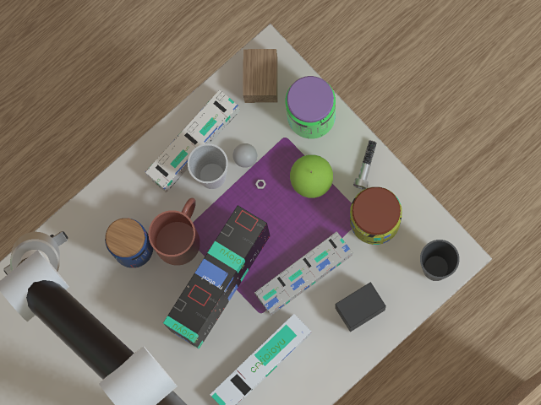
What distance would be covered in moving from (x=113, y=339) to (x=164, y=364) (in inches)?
21.52

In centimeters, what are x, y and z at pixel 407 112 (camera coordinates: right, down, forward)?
(31.3, -20.6, 402.9)

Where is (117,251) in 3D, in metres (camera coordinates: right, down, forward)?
(-0.257, 0.083, 2.951)

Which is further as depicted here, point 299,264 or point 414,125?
point 414,125

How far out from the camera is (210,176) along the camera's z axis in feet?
10.16

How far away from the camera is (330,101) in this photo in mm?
2978

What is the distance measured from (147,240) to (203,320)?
177 millimetres

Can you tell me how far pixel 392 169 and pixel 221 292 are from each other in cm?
40.1

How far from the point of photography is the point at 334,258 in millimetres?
3028

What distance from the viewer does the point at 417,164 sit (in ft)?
13.15

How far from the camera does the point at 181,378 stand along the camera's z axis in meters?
3.04

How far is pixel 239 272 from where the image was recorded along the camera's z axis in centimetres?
297.3

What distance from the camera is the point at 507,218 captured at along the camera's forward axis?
3979mm

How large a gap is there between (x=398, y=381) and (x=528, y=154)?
0.60 m

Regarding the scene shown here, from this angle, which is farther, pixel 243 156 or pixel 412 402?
pixel 412 402

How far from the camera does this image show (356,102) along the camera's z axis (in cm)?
403.8
